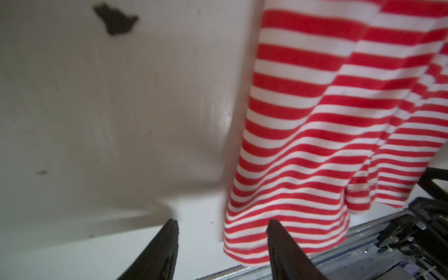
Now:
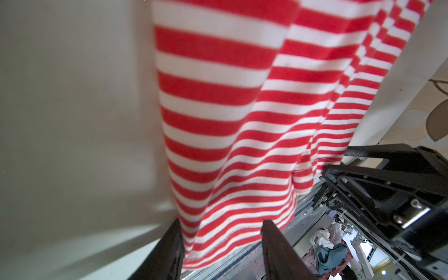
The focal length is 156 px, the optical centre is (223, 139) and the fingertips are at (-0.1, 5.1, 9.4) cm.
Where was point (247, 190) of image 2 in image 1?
[298, 199]
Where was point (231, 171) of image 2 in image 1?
[284, 177]
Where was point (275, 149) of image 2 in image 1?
[328, 164]
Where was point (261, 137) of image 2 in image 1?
[316, 151]
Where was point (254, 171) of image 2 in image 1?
[306, 182]
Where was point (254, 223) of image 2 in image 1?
[302, 234]
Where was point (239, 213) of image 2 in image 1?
[288, 220]
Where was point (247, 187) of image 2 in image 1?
[298, 195]
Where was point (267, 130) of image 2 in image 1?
[321, 145]
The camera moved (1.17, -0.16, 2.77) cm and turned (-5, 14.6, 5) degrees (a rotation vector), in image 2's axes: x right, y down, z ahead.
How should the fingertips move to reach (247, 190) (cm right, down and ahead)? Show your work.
Match in image 1: (298, 199)
Lens distortion: small, but non-square pixels can throw off triangulation
Estimated depth ~ 10.8 cm
Right of the camera ~ 1.6 cm
Down from the camera ~ 3.3 cm
From the fingertips = (right, down, depth) - fingertips = (1.6, 3.3, 10.8) - (-0.1, 5.1, 9.4) = (1.7, -1.8, 1.4) cm
If I closed now, would that point be between the fingertips? no
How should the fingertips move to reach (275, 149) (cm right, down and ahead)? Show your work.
Match in image 1: (328, 164)
Lens distortion: small
Without the rotation = (328, 164) rotated by (5, -14.6, -5) degrees = (278, 142)
Disparity in y = 142 - 149 = -7 px, too small to triangulate
Estimated depth ~ 10.0 cm
Right of the camera = (x - centre x) * depth / focal length = (275 - 223) * 10.0 / 156 = 3.3 cm
Down from the camera = (y - centre y) * depth / focal length = (149 - 139) * 10.0 / 156 = 0.6 cm
From the fingertips = (right, down, depth) - fingertips = (3.3, 0.6, 10.0) - (-0.1, 5.1, 9.4) = (3.4, -4.5, 0.6) cm
If I closed now, would that point be between the fingertips? no
